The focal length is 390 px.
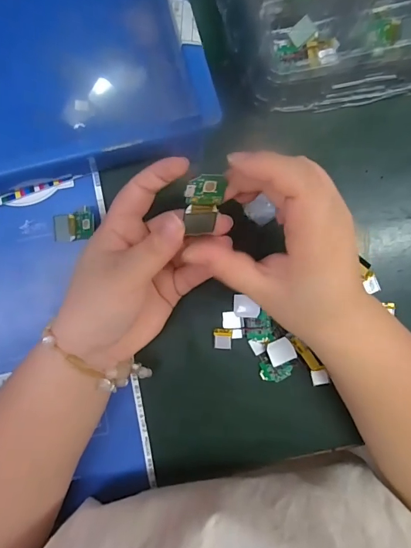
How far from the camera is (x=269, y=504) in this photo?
0.824ft

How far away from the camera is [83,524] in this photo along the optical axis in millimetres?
249

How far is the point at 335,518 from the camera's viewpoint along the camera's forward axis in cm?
23.9

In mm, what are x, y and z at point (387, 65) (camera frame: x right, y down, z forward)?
(135, -155, 280)

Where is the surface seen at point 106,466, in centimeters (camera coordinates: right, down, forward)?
(-7.8, 14.9, 31.9)

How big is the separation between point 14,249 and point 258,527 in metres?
0.258

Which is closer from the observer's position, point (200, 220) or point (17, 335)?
point (200, 220)

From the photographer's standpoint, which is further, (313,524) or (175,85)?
(175,85)

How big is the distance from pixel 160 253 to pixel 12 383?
136mm

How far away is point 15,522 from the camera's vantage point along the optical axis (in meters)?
0.254

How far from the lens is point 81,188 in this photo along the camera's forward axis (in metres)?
0.314

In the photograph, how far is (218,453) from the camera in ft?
1.071

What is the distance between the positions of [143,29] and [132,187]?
0.162 meters

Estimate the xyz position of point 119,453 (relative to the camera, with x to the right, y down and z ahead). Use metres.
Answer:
(-0.068, 0.140, 0.319)

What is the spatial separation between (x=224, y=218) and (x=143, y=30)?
0.669ft

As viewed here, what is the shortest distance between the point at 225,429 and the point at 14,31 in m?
0.375

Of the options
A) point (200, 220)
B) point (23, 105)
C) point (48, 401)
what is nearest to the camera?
point (200, 220)

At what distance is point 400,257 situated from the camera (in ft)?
1.080

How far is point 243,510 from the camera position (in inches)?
9.65

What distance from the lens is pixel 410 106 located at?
0.334m

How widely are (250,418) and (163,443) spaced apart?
73 millimetres

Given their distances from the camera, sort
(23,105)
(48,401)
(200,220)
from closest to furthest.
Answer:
(200,220)
(48,401)
(23,105)

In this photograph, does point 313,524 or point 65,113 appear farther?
point 65,113
